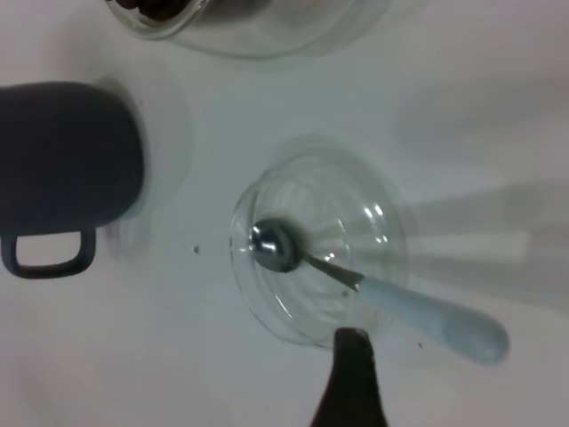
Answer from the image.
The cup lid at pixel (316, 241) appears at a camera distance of 245 mm.
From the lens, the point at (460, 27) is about 184 mm away.
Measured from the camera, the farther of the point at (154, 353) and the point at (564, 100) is the point at (154, 353).
